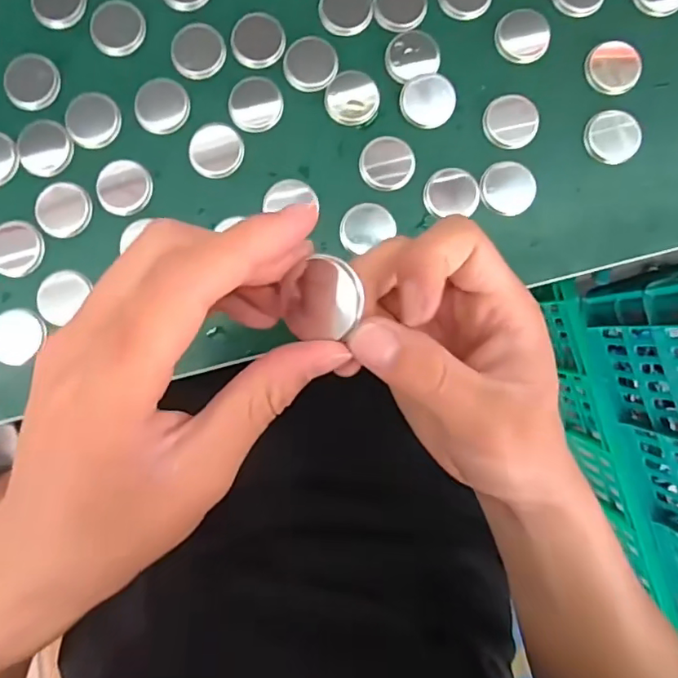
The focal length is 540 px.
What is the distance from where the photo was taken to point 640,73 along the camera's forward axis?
12.00 inches

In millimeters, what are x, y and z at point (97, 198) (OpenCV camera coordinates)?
(-137, -80, 295)

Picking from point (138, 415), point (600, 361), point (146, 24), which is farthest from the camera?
point (600, 361)

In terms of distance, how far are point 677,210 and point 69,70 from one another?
0.358 metres

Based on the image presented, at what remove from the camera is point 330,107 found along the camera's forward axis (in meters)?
0.299

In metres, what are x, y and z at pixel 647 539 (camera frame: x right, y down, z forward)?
(0.343, 0.220, 0.648)

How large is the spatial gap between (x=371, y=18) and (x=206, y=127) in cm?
11.5

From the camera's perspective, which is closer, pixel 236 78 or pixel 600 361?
pixel 236 78

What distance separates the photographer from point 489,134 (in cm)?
30.4

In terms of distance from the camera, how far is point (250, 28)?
0.295 meters

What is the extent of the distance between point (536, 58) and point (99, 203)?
0.869 feet

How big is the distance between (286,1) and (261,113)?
0.069 metres

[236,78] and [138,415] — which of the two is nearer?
[138,415]

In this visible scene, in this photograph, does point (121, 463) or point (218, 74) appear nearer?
point (121, 463)

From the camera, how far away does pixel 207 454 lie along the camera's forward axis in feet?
0.559

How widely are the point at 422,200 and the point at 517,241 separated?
0.059 m

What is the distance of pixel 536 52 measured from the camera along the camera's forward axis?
303 millimetres

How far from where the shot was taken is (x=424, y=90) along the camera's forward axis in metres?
0.298

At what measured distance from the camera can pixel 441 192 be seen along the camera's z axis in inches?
12.00

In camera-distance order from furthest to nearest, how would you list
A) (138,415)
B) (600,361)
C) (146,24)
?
(600,361)
(146,24)
(138,415)

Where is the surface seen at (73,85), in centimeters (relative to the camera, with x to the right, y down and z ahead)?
(-15.3, -14.6, 29.4)

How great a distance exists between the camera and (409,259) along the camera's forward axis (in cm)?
18.5

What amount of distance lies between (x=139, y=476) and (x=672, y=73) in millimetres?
350
